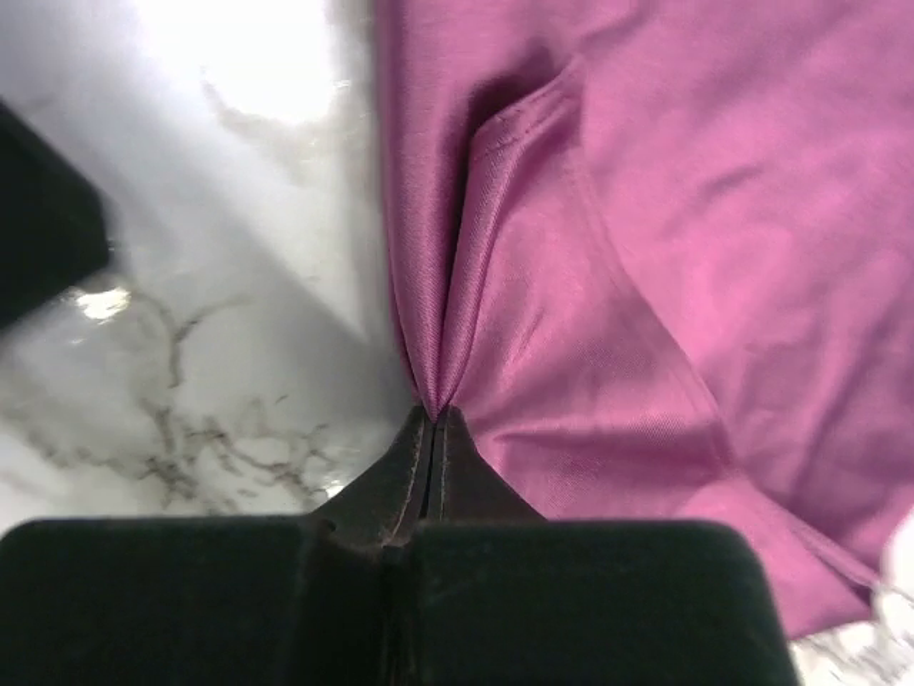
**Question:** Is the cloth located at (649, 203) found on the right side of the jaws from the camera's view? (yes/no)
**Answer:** yes

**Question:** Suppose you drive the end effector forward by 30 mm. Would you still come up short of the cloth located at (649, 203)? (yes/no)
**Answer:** yes

